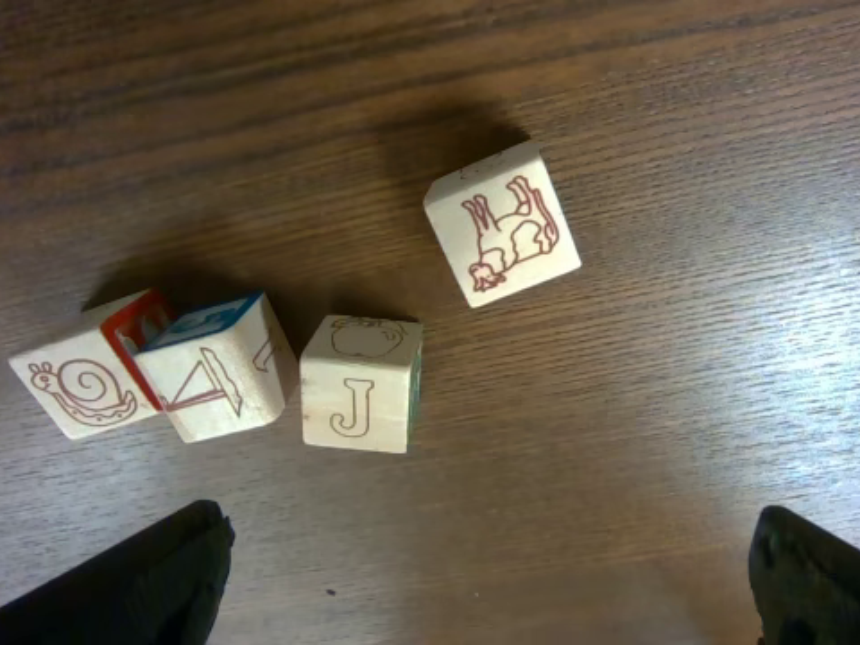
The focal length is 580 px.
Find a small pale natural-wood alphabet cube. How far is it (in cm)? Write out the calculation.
Position in the image: (362, 350)
Edge pixels: (353, 449), (364, 319)
Size in the image = sqrt((364 - 353)^2 + (449 - 319)^2) = 130 px
True size: about 3.8 cm
Distance = focal length * true size / size in the image = 580 * 3.8 / 130 = 17.0 cm
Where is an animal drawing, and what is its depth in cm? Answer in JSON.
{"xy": [81, 384], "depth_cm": 15.9}
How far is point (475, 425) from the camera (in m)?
0.20
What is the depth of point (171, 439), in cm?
20.4
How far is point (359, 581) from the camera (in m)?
0.23
